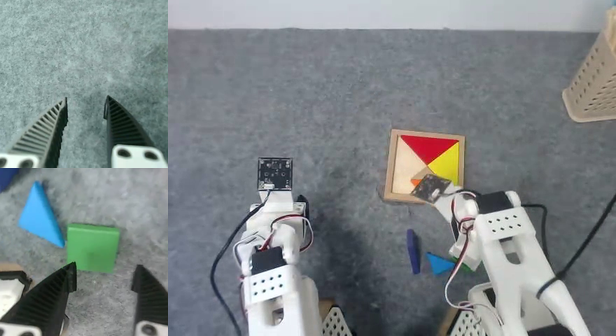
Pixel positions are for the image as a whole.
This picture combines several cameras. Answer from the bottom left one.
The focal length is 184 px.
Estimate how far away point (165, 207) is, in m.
0.121
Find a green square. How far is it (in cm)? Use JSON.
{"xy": [92, 247], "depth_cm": 13.1}
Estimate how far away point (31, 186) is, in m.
0.121
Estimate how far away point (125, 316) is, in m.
0.176
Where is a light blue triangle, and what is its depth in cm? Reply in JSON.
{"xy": [40, 217], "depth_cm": 12.1}
